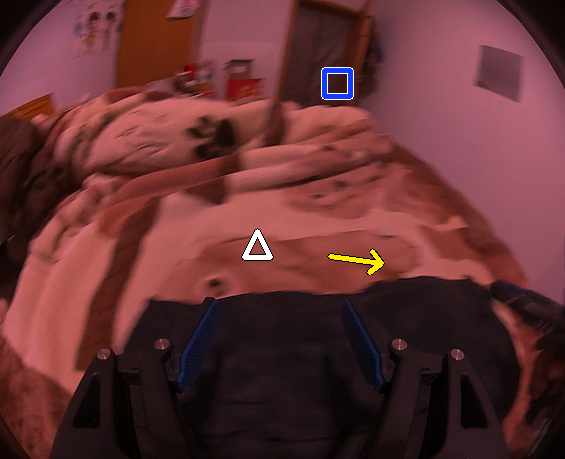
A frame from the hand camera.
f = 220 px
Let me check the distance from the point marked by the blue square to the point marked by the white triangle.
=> My estimate is 305.3 centimeters.
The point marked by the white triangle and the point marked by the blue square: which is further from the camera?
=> The point marked by the blue square is deeper.
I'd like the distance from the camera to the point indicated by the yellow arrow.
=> 32.9 centimeters.
